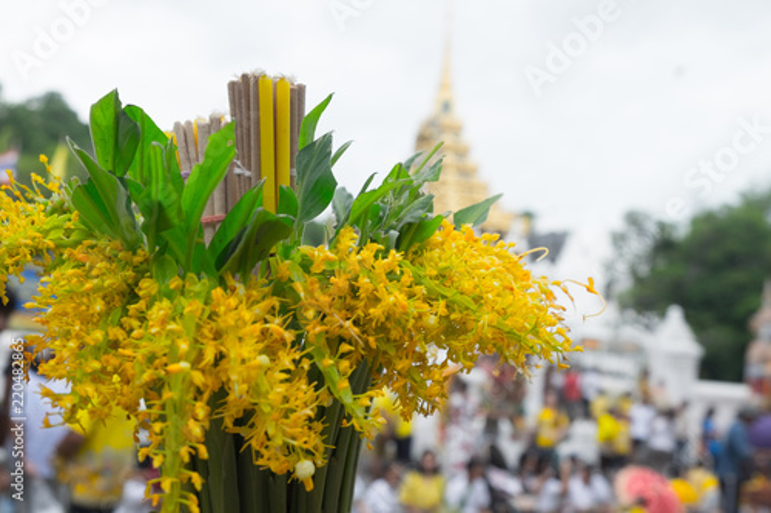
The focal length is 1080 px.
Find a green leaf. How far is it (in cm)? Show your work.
Location: (207, 176)
Opposite edges: (187, 231), (232, 122)
Apparent size = √((232 − 187)² + (231 − 122)²) = 118 px
Physical size ≈ 5.3 cm
Depth = focal length × physical size ÷ apparent size = 1080 × 5.3 ÷ 118 = 48.5 cm
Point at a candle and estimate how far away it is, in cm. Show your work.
Location: (267, 144)
Opposite edges: (264, 76), (269, 210)
Apparent size = √((269 − 264)² + (210 − 76)²) = 134 px
Physical size ≈ 6.6 cm
Depth = focal length × physical size ÷ apparent size = 1080 × 6.6 ÷ 134 = 53.2 cm
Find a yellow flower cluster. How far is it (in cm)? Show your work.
Location: (418, 316)
Opposite edges: (298, 319), (560, 307)
Apparent size = √((560 − 298)² + (319 − 307)²) = 262 px
Physical size ≈ 12.3 cm
Depth = focal length × physical size ÷ apparent size = 1080 × 12.3 ÷ 262 = 50.7 cm
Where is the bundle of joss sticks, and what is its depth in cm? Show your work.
Location: (253, 142)
Opposite edges: (205, 238), (287, 79)
Apparent size = √((287 − 205)² + (238 − 79)²) = 179 px
Physical size ≈ 8.9 cm
Depth = focal length × physical size ÷ apparent size = 1080 × 8.9 ÷ 179 = 53.7 cm
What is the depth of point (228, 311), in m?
0.47
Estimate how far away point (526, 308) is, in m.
0.51
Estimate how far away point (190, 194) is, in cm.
49.1
